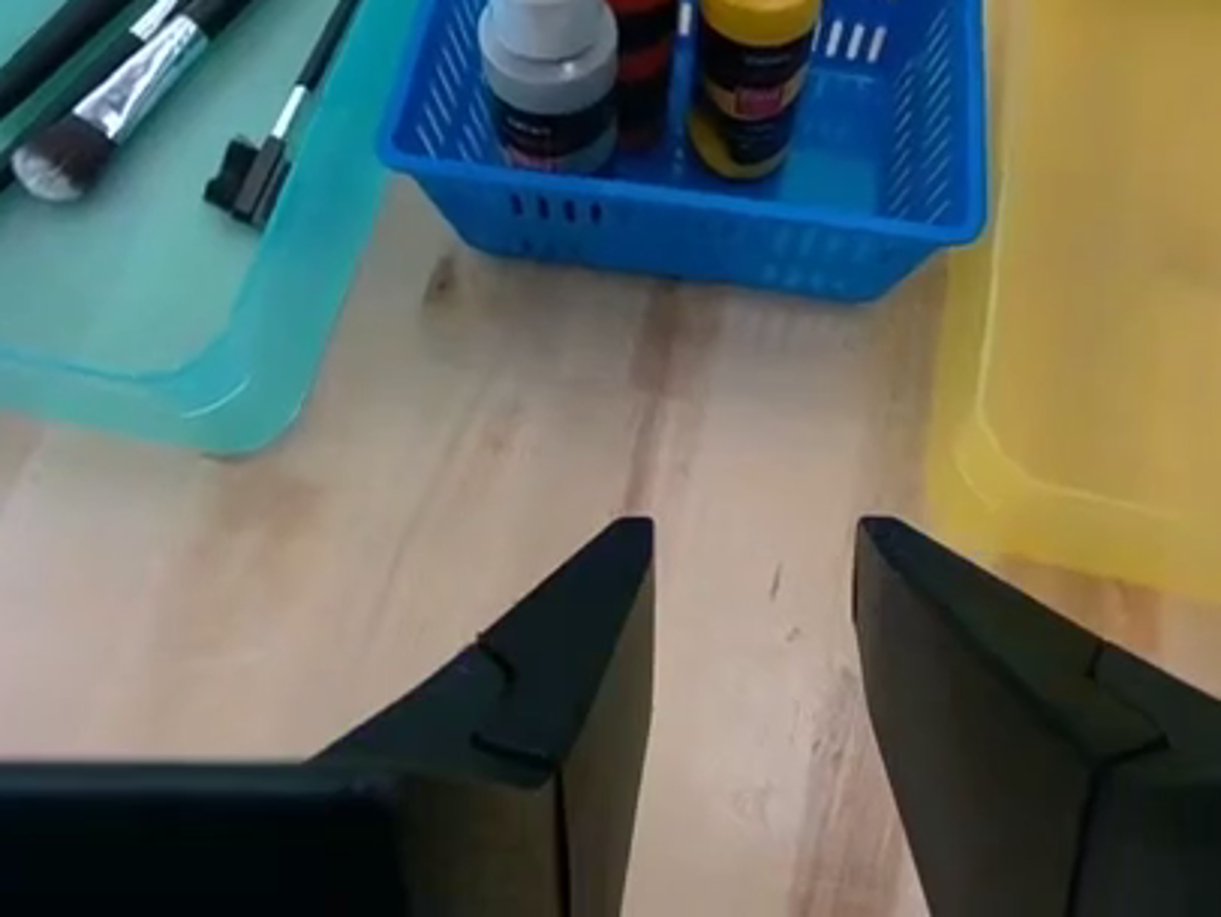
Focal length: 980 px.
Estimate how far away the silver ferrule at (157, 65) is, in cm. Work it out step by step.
Physical span ≈ 4.5 cm
Endpoints: (96, 127), (196, 27)
Span in the image = sqrt((196 - 96)^2 + (127 - 27)^2) = 141 px
Distance from the camera = focal length * physical span / span in the image = 980 * 4.5 / 141 = 31.3 cm
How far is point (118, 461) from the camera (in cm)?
26.2
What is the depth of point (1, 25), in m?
0.321
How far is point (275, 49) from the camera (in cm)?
32.2
